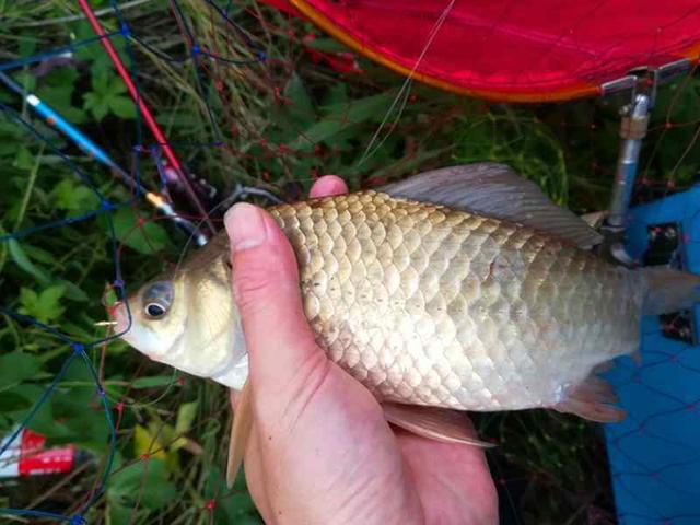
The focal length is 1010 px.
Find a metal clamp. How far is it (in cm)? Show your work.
Location: (631, 144)
Opposite edges: (609, 256), (649, 68)
Size in the image = √((649 − 609)² + (256 − 68)²) = 192 px
Physical size ≈ 9.0 cm
Depth = focal length × physical size / size in the image = 1010 × 9.0 / 192 = 47.3 cm
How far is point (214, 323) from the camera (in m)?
0.415
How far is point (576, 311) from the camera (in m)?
0.416
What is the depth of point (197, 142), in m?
0.566
